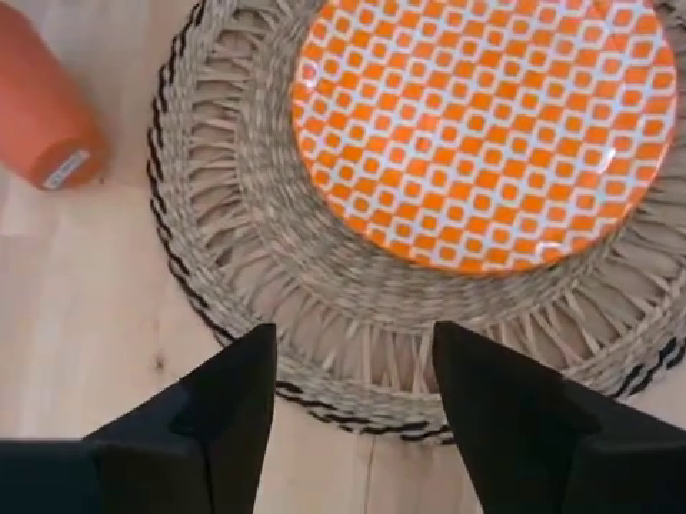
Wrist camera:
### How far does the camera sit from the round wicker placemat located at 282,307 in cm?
The round wicker placemat located at 282,307 has a depth from the camera of 28.5 cm.

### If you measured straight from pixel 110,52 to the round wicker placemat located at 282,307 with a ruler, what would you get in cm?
The Euclidean distance from pixel 110,52 to the round wicker placemat located at 282,307 measures 23.1 cm.

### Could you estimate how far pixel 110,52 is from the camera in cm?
Pixel 110,52 has a depth from the camera of 33.0 cm.

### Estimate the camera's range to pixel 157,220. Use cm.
Relative to the camera, pixel 157,220 sits at a depth of 30.1 cm.

